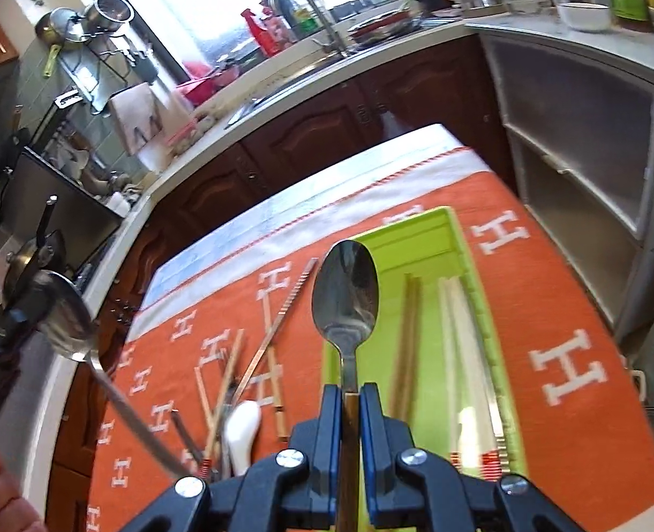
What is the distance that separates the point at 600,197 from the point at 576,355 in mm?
510

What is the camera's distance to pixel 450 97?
81.4 cm

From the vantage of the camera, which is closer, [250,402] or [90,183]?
[250,402]

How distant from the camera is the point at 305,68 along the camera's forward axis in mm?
1188

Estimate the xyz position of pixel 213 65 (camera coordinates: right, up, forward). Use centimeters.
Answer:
(-53.9, 95.7, 127.7)

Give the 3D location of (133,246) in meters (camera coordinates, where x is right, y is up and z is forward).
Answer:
(-0.540, 0.068, 0.802)

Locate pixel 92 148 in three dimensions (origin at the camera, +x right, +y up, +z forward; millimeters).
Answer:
(-873, 466, 941)

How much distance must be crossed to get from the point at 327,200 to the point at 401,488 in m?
0.448

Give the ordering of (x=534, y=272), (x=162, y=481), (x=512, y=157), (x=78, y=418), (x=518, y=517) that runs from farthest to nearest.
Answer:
(x=512, y=157)
(x=78, y=418)
(x=162, y=481)
(x=534, y=272)
(x=518, y=517)

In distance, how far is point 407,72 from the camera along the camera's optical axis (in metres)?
0.771

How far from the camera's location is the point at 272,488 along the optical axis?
0.203 ft

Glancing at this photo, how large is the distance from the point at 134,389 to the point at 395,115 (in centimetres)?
89.7

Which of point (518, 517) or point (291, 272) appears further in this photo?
point (291, 272)

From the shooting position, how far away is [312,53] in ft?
3.781

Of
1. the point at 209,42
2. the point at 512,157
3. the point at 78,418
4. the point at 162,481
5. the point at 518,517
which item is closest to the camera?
the point at 518,517

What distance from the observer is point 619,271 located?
511 millimetres

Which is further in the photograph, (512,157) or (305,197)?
(512,157)

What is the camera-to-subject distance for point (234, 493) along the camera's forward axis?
0.065m

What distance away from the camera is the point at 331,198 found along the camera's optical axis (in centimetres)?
48.6

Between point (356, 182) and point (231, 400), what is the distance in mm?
348

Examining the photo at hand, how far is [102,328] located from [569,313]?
2.679ft

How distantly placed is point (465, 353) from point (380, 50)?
82.4 cm

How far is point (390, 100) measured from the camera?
824 millimetres
